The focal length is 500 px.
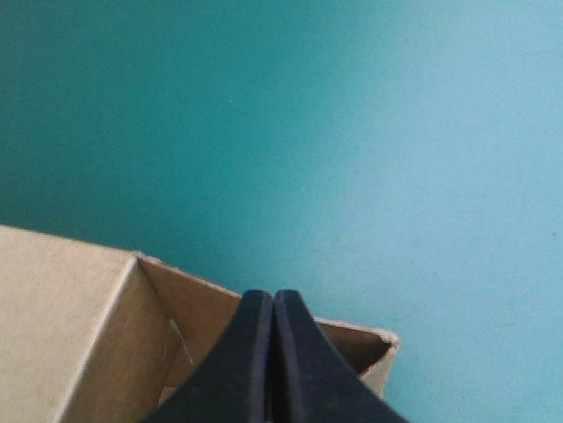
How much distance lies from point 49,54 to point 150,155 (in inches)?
5.67

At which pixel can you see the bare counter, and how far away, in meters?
(350, 95), 0.385 meters

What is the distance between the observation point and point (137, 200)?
0.392 meters

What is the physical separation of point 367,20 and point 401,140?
4.15 inches

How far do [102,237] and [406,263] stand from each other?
0.746 ft

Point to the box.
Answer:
[34, 319]

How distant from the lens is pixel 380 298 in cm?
34.5

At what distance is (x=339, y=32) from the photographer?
40.1 centimetres

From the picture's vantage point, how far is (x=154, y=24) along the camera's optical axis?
1.414 feet

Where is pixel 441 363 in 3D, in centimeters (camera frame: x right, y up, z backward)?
(10.1, -9.6, -33.0)

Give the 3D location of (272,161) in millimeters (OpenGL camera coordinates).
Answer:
(-7, 38, -382)

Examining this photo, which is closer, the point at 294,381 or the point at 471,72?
the point at 294,381

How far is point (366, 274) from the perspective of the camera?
0.351 metres

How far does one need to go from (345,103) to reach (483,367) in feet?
0.669

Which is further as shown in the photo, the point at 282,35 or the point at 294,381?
the point at 282,35

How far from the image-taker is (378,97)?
1.250 ft

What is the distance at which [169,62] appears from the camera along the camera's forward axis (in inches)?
16.48

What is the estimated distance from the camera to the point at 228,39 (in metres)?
0.416
